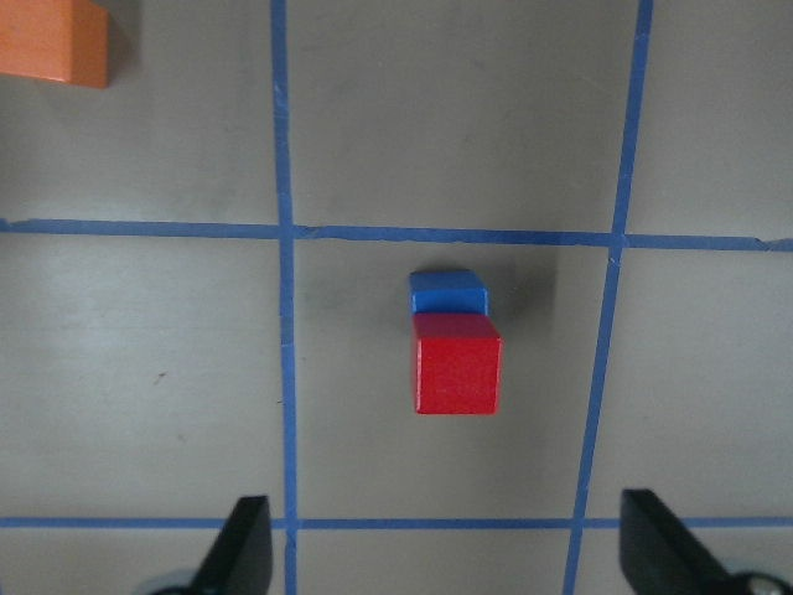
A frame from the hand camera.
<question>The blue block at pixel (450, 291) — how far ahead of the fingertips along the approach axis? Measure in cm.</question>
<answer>21.4 centimetres or so.</answer>
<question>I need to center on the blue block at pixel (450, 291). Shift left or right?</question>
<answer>I'd say right.</answer>
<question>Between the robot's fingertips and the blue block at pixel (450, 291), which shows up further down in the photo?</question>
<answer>The robot's fingertips are further down in the photo.</answer>
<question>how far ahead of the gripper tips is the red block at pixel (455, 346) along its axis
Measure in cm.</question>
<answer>17.1 centimetres ahead.</answer>
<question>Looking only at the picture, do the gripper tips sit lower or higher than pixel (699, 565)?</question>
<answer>In the picture, the gripper tips appear higher than pixel (699, 565).</answer>
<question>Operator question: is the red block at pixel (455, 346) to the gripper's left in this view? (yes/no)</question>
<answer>No.</answer>
